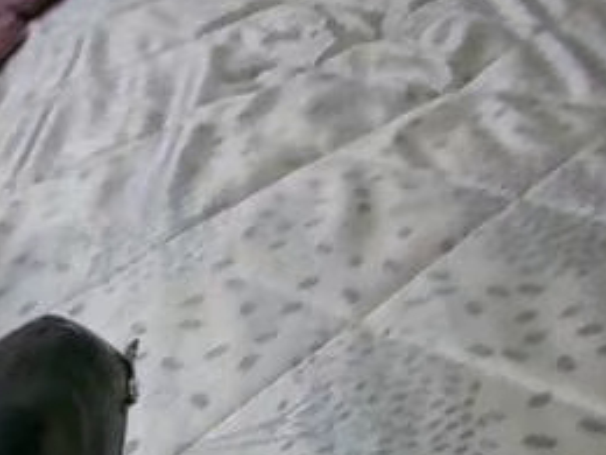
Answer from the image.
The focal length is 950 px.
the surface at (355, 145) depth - 45.0 centimetres
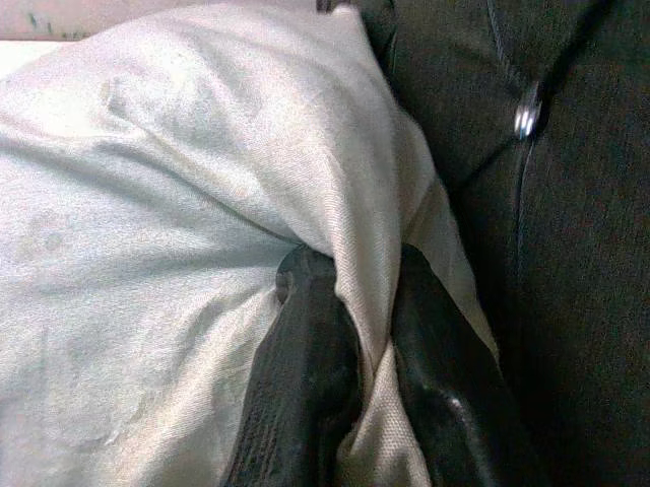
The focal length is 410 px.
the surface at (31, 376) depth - 9.3 centimetres
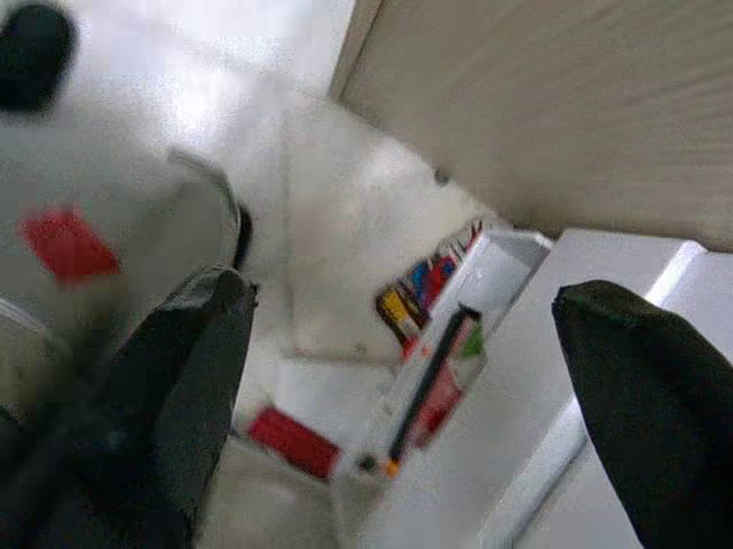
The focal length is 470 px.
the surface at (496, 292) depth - 57.8 centimetres
